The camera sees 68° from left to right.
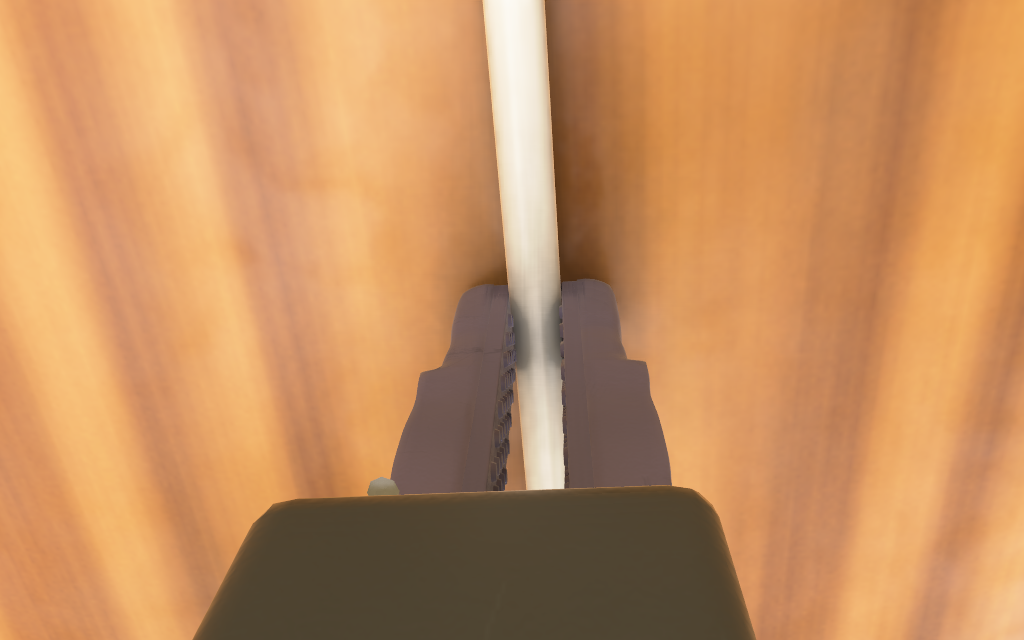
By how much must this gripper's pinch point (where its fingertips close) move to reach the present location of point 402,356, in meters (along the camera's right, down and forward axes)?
(-0.031, 0.009, 0.007)

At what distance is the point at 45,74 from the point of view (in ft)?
0.494

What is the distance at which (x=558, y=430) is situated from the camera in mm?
169

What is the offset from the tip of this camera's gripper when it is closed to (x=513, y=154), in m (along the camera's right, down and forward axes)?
(-0.006, -0.030, -0.027)

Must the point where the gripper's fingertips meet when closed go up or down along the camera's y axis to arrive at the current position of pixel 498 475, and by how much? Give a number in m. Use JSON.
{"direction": "down", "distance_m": 0.025}

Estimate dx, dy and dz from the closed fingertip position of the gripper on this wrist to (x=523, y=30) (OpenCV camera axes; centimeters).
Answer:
(-0.4, -5.0, -3.6)

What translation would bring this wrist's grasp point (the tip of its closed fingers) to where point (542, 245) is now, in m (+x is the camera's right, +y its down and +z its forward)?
(0.000, -0.014, -0.019)

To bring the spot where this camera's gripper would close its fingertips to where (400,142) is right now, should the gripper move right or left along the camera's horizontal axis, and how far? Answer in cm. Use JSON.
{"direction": "left", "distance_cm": 2.9}

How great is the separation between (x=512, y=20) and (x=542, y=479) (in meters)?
0.099

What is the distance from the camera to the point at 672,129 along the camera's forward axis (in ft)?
0.494

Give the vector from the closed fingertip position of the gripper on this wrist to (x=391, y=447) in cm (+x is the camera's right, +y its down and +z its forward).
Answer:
(-3.6, 3.3, 1.9)

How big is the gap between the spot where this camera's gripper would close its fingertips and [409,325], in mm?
30

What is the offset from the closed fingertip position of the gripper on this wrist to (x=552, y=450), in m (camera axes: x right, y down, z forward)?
(0.003, 0.030, 0.003)

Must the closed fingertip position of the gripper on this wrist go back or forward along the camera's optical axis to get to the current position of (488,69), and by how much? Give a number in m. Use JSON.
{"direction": "back", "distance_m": 0.022}

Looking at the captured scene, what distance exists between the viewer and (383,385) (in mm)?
180

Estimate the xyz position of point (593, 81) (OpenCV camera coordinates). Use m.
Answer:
(0.016, -0.047, 0.147)

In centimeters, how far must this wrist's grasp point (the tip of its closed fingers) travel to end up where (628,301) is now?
2.0

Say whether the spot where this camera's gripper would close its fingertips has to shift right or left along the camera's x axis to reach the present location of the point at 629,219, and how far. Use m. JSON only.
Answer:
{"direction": "right", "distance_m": 0.019}
